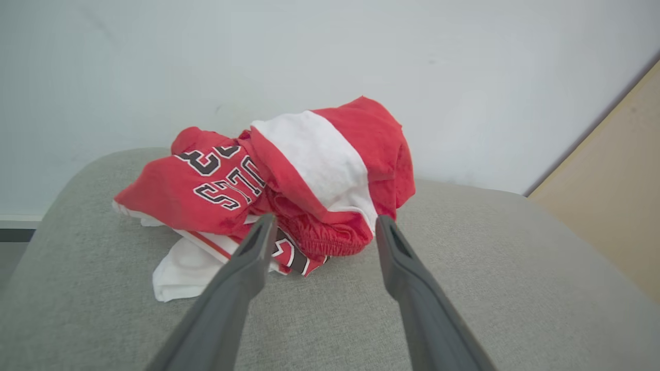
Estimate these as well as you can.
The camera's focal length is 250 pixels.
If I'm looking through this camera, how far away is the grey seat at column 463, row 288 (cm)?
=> The depth is 25.5 centimetres.
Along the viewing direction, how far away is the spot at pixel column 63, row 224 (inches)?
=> 8.0 inches from the camera.
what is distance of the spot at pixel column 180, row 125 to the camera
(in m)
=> 0.419 metres from the camera.
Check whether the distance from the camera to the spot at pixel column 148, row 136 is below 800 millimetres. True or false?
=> true
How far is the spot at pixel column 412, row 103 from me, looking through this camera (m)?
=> About 0.531 metres.
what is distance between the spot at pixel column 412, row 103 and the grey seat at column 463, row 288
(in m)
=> Roughly 0.414 metres in a straight line.
